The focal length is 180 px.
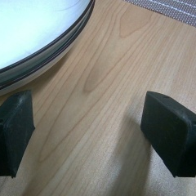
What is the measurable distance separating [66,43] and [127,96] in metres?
0.052

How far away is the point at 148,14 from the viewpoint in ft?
0.527

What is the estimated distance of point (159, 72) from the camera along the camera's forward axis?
0.431 feet

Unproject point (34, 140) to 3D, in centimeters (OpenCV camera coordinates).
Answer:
(-3.6, 2.4, 9.6)

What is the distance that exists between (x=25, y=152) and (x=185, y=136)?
7.6 centimetres

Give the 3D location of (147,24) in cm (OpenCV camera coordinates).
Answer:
(4.0, -6.1, 15.4)

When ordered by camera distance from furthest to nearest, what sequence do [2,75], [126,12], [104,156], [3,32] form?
[126,12], [3,32], [104,156], [2,75]

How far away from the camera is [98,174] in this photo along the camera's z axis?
93 mm

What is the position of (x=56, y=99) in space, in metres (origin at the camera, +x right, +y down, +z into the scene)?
(-0.026, 0.001, 0.110)

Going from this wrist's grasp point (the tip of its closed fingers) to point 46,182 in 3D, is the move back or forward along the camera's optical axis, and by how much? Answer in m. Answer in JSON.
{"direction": "back", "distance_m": 0.026}

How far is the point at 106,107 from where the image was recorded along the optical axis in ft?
0.369

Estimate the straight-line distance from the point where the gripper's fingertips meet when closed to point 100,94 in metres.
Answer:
0.014

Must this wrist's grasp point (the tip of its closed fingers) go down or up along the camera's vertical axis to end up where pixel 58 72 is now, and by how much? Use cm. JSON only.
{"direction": "up", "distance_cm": 2.6}

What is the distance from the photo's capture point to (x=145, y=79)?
0.416 feet

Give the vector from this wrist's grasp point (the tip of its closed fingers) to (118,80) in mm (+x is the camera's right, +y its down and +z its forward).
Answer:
(20, -20, 10)

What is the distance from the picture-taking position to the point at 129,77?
0.126 meters

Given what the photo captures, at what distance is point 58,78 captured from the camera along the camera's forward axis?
11.8 centimetres

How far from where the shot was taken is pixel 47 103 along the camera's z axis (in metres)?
0.108

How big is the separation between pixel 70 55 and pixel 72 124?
0.053 metres

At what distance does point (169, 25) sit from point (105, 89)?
85 millimetres

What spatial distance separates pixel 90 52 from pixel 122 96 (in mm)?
42

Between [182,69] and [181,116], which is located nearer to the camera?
[181,116]

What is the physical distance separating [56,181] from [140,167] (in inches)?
1.75

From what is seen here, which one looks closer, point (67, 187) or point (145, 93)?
point (67, 187)

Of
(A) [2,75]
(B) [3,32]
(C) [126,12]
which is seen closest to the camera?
(A) [2,75]

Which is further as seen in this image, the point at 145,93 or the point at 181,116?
the point at 145,93

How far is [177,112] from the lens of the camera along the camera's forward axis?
75 millimetres
